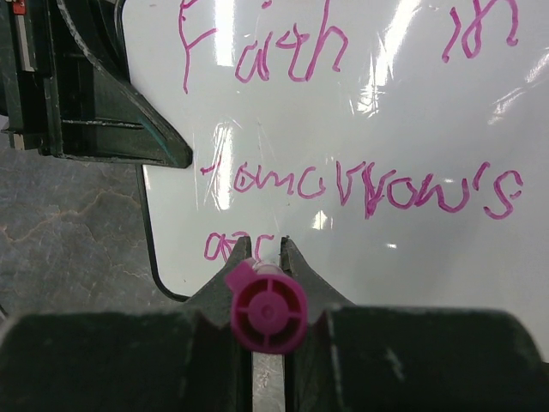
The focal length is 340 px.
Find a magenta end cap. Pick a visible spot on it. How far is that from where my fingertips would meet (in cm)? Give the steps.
Where the fingertips would meet: pixel (267, 247), depth ≈ 14.9 cm
Magenta end cap: pixel (269, 300), depth ≈ 6.3 cm
Ahead = object depth − fingertip depth = 6.3 − 14.9 = -8.6 cm
Right of the fingertips ≈ 0.2 cm
Down from the fingertips ≈ -0.1 cm
Distance = √(ahead² + right² + down²) = √((-8.6)² + 0.2² + (-0.1)²) = 8.6 cm
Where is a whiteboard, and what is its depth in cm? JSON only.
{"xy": [372, 130], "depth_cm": 17.2}
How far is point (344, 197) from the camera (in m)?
0.187
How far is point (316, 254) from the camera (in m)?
0.203
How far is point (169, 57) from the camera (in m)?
0.199
